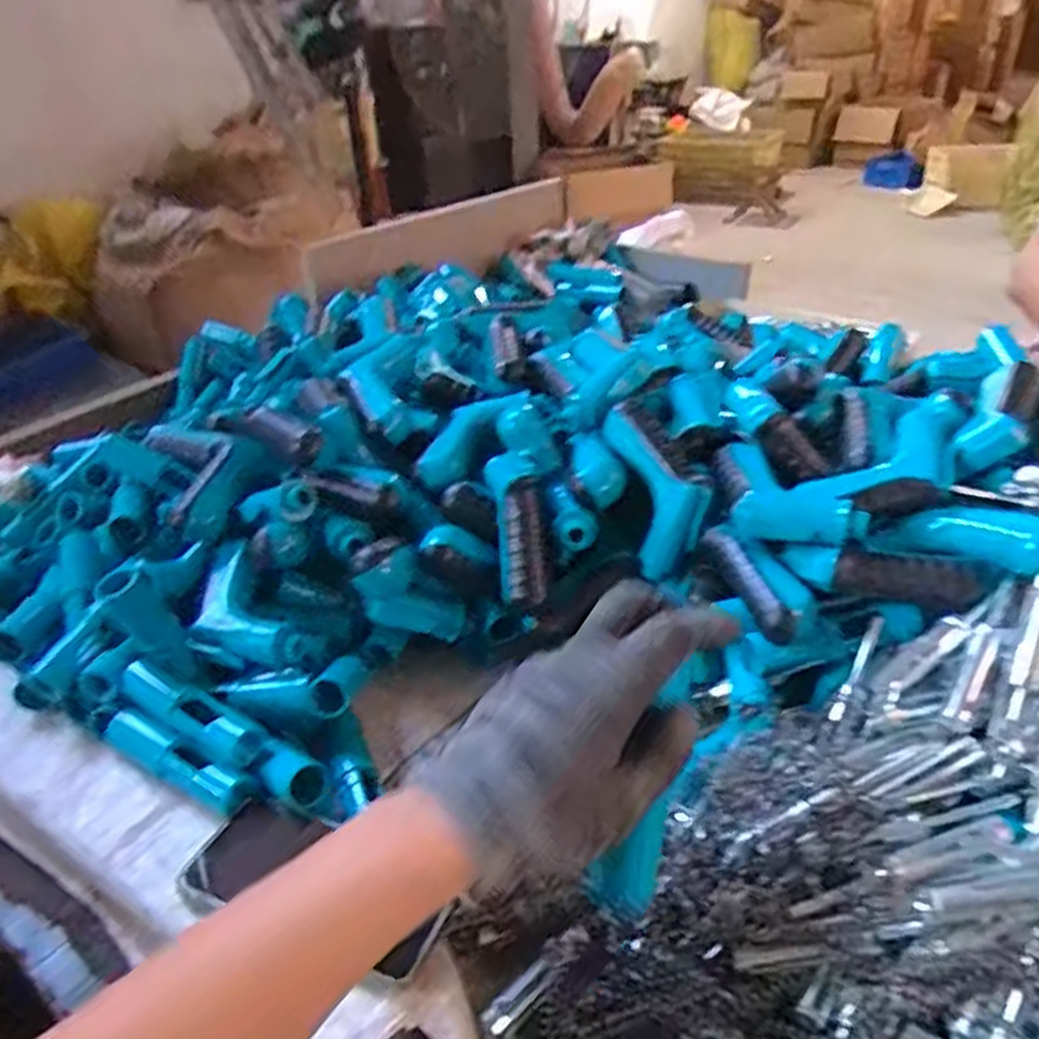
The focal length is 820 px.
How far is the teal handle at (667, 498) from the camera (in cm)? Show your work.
Opposite edges: (623, 403), (672, 573)
Physical size ≈ 14.2 cm
Size in pixels = √((672 - 623)² + (573 - 403)²) = 177 px
Depth = focal length × physical size / size in pixels = 820 × 14.2 / 177 = 65.8 cm
